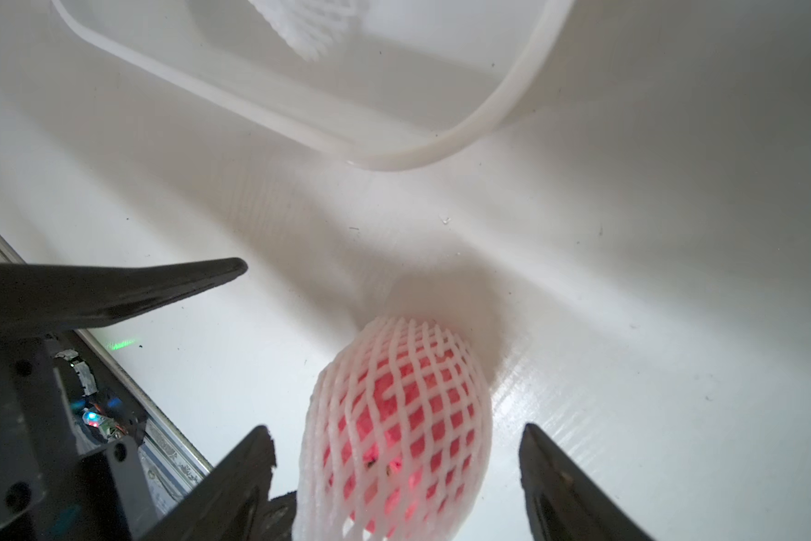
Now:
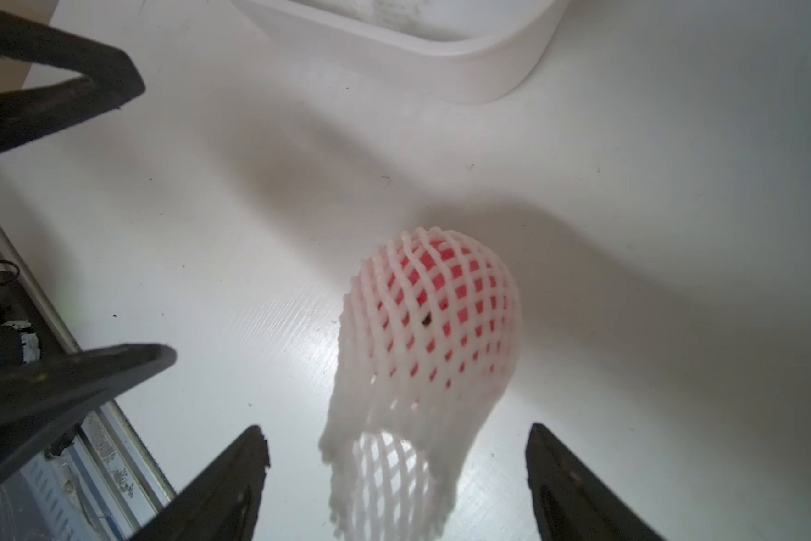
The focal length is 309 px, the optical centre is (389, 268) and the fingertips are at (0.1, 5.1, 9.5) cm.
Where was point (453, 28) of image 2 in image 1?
[407, 42]
